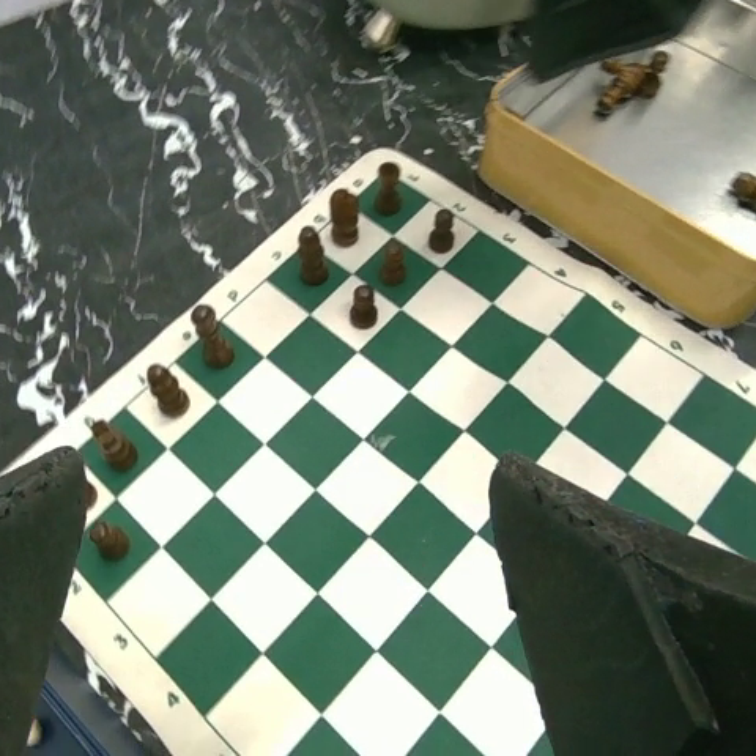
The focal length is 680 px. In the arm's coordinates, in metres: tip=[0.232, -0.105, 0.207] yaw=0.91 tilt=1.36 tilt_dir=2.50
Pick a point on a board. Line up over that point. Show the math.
Board: pixel (296, 629)
Going straight down, the gripper lands at: (323, 611)
Offset right in the image ≈ -0.012 m
Offset up in the image ≈ -0.008 m
Image right, in the arm's axes = (cos(yaw), sin(yaw)) = (cos(0.91), sin(0.91)) = (0.614, 0.790)
Image up, in the arm's axes = (-sin(yaw), cos(yaw)) = (-0.790, 0.614)
Move = offset right * image right + offset up * image up = -0.012 * (0.614, 0.790) + (-0.008) * (-0.790, 0.614) = (-0.001, -0.014) m
New position = tip + move = (0.232, -0.105) + (-0.001, -0.014) = (0.231, -0.119) m
Distance to move = sqrt((-0.001)^2 + (-0.014)^2) = 0.014 m
Lined up before the move (within 0.02 m)? 0.014 < 0.02, so yes
